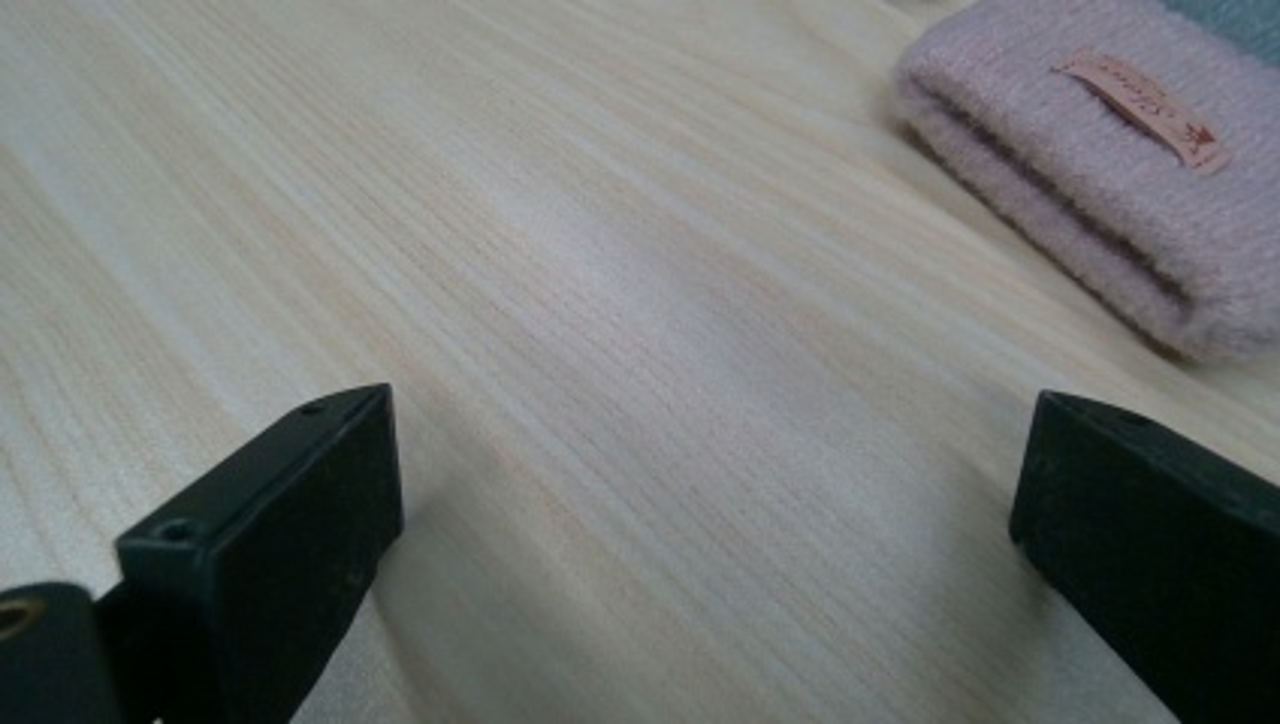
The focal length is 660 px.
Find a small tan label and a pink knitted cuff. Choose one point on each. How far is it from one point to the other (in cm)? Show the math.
Small tan label: pixel (1112, 79), depth ≈ 11.5 cm
Pink knitted cuff: pixel (1160, 233), depth ≈ 10.3 cm
Offset across the image ≈ 2.9 cm
Depth offset = 11.5 - 10.3 = 1.2 cm
Distance = √(offset across the image² + depth offset²) = √(2.9² + 1.2²) = 3.1 cm
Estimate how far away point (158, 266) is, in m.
0.120
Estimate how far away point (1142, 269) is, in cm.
10.9
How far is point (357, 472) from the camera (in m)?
0.069
